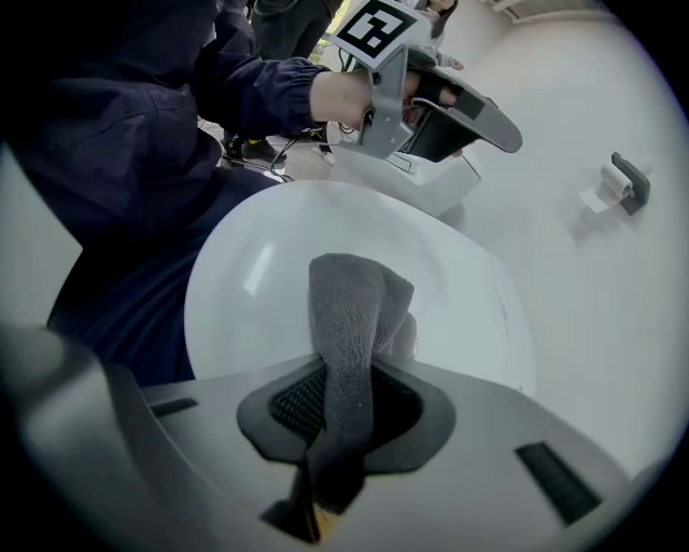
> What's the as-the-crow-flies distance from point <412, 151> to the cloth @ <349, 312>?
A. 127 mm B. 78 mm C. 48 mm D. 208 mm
D
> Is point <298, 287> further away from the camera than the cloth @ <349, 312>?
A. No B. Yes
B
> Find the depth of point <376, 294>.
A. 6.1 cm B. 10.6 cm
B
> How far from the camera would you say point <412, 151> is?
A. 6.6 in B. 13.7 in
A
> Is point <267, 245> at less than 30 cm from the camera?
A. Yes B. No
A
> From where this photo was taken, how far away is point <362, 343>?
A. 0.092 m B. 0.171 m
A
